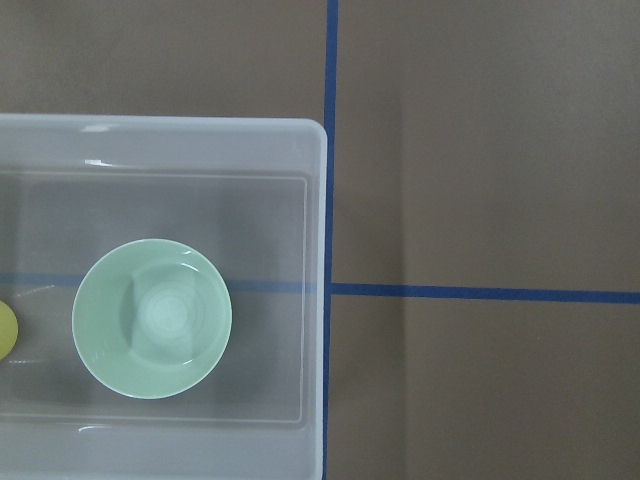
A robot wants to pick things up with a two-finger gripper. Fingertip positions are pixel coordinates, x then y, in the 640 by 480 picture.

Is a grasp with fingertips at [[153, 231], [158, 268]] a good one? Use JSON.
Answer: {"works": true}

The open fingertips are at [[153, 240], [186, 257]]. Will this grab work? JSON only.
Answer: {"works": false, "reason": "too_narrow"}

